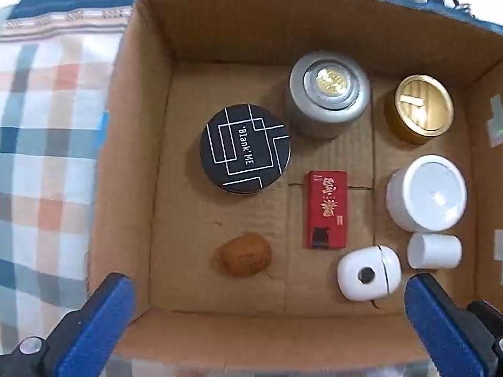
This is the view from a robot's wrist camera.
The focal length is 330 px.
Which side edge of the image, left or right, would the red packet at (x=327, y=188) reach if pushed sideways along the longest route out?
=> left
Would the centre of the photo get closer to the red packet at (x=327, y=188) if the red packet at (x=327, y=188) were nudged slightly rightward?
=> no
